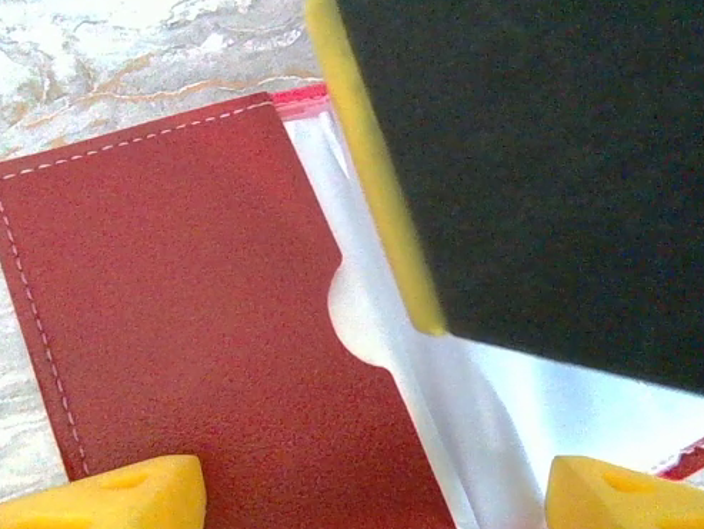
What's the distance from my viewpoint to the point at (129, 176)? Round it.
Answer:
11 cm.
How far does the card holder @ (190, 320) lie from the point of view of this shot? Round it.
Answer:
10 cm.
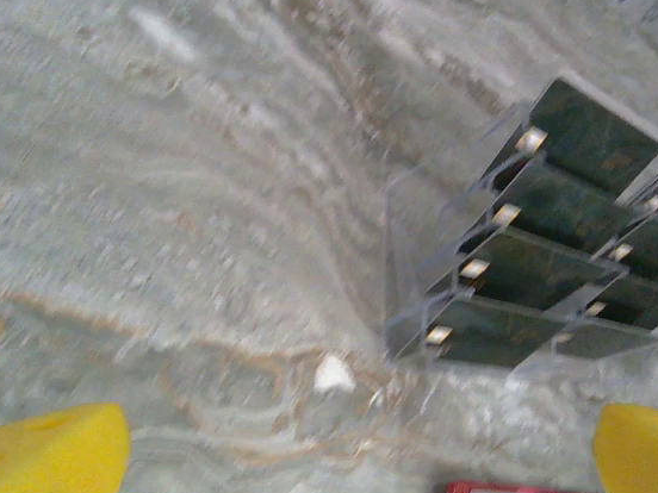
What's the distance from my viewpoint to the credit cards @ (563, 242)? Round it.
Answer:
23 cm.
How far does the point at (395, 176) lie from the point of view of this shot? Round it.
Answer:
28 cm.
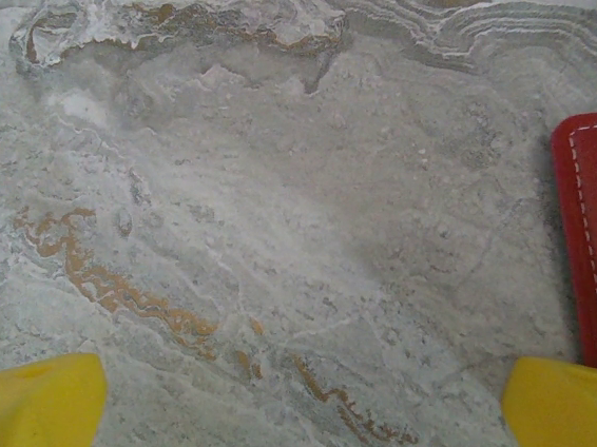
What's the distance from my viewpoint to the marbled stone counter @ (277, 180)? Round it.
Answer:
11 cm.
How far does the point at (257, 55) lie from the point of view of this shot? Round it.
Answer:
11 cm.
